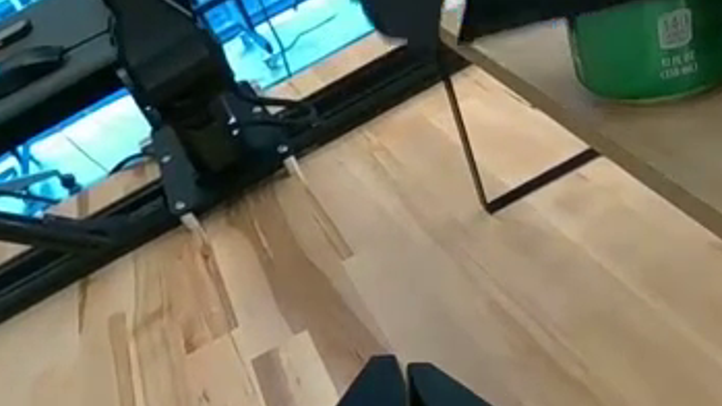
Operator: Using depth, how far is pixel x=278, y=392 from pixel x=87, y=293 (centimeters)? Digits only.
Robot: 27.0
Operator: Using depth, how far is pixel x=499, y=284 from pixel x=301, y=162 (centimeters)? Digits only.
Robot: 27.6
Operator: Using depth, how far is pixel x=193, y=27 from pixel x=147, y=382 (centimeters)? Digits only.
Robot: 28.6
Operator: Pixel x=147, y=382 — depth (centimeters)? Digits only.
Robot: 47.4
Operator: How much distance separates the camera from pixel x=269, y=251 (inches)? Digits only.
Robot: 21.6
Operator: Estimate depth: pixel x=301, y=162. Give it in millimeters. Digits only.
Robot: 643
